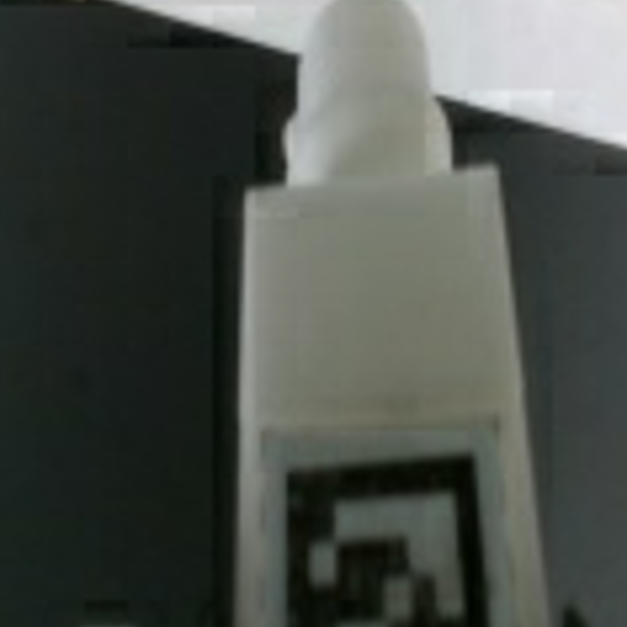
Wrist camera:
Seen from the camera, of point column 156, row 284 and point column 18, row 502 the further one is point column 18, row 502.
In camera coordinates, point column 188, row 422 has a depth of 27 centimetres.
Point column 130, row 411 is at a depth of 27 centimetres.
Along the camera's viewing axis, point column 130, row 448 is 28 centimetres out.
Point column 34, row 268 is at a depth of 25 centimetres.
